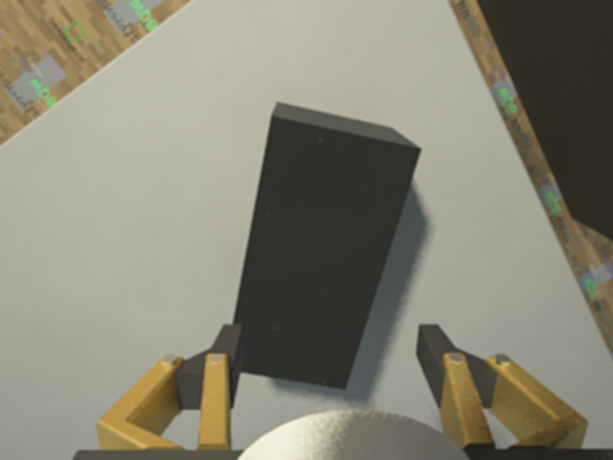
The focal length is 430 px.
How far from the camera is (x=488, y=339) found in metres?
0.421

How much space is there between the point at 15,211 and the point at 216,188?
0.169 metres

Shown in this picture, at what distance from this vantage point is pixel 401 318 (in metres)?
0.410

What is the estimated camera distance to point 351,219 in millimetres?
276

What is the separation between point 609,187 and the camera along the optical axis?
3.214ft

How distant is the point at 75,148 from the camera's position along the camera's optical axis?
34.5 centimetres

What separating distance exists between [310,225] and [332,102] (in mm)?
114

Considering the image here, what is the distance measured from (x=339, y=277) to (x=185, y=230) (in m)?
0.153

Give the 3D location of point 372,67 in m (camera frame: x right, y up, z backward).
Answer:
(0.050, 0.123, -0.328)

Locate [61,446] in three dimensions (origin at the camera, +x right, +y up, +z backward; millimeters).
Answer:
(-258, -228, -458)

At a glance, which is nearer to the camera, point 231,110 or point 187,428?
point 231,110

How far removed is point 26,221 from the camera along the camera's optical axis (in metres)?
0.366

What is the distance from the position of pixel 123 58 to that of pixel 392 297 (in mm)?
297

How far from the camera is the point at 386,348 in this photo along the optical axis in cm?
42.2

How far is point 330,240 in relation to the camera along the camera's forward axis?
281 mm

